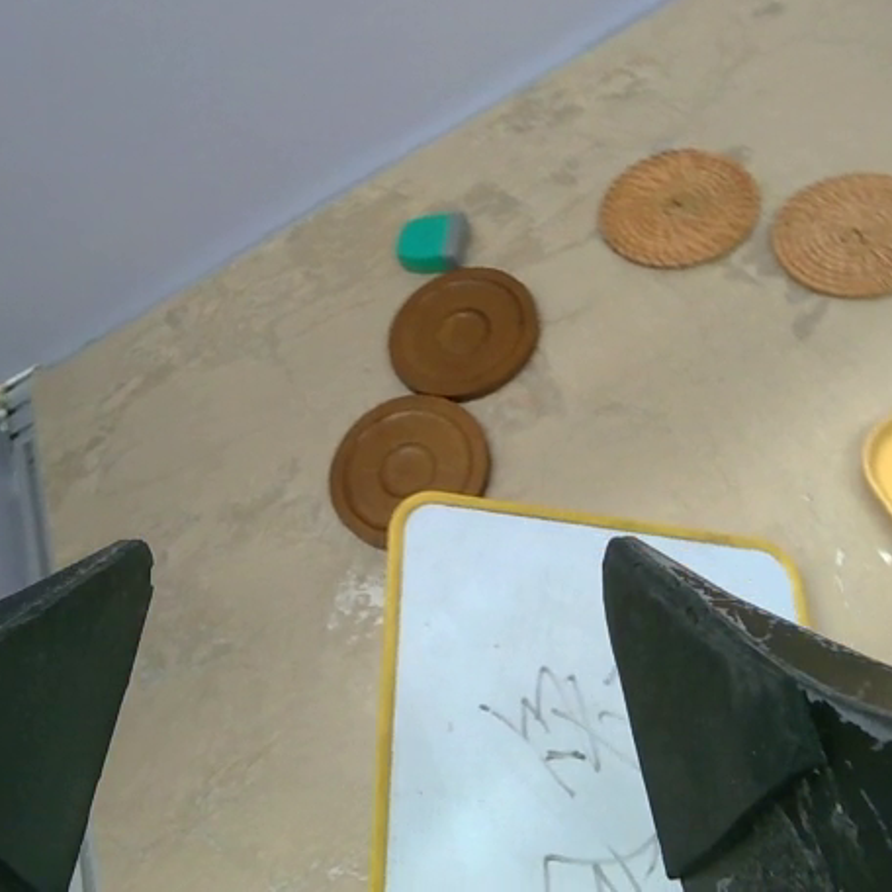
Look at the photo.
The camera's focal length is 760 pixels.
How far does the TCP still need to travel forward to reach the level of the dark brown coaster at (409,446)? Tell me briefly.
Approximately 25.4 cm.
